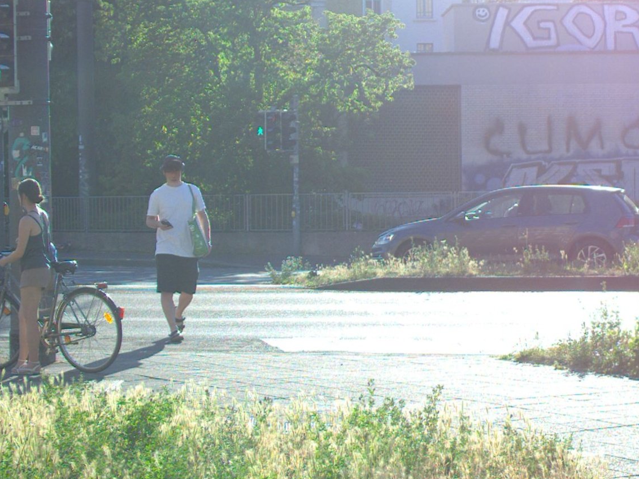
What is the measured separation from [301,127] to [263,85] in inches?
71.3

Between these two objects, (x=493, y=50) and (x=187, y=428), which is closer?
(x=187, y=428)

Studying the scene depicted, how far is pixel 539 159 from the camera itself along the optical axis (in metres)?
52.3

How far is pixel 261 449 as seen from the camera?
9315 mm

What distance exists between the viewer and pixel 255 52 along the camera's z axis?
1731 inches

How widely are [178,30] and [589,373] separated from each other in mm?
29534

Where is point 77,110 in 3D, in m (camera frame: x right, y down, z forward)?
(-6.36, -3.36, 51.09)

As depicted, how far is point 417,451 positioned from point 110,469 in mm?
1677

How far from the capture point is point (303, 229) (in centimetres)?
4334

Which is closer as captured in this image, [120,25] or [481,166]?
[120,25]

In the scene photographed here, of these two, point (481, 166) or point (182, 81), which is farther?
point (481, 166)

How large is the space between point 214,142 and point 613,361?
3041cm

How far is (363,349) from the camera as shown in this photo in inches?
720

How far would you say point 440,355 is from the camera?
1768cm

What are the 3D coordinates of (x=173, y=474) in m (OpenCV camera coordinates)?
(-0.59, 0.95, 7.92)

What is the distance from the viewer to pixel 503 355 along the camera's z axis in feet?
57.8

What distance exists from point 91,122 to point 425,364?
34.3m

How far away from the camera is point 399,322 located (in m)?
20.8

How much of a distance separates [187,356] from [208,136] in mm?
28381

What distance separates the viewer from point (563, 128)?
171 ft

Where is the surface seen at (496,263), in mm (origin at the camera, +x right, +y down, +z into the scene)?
(2495, 339, 27245)

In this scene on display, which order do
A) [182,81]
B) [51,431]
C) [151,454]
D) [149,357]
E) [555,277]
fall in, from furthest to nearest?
[182,81], [555,277], [149,357], [51,431], [151,454]

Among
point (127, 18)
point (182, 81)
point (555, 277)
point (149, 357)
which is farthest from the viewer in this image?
point (127, 18)
